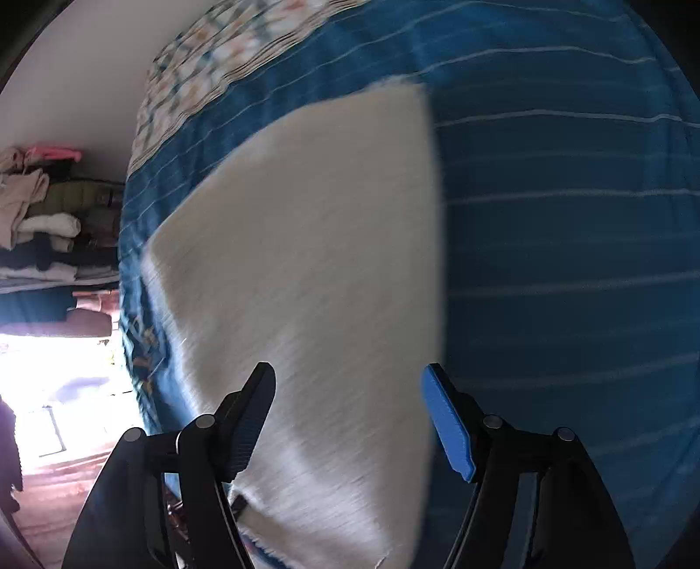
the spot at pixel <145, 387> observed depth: 43.3 cm
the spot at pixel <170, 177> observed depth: 33.9 cm
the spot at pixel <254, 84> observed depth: 24.0 cm
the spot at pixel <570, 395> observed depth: 11.8 cm
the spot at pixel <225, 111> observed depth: 26.8 cm
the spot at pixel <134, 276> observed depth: 42.2 cm
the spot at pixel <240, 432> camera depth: 7.1 cm
